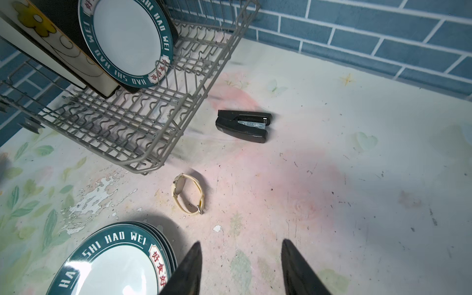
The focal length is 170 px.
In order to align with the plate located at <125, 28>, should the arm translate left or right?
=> I'm going with left.
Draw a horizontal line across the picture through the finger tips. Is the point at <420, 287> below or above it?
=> In the picture, the point at <420, 287> is below the finger tips.
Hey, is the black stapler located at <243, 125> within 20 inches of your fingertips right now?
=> Yes.
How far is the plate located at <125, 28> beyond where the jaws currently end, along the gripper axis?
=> Looks like 33.0 centimeters.
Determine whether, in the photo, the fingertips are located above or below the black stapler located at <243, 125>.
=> In the photo, the fingertips are below the black stapler located at <243, 125>.
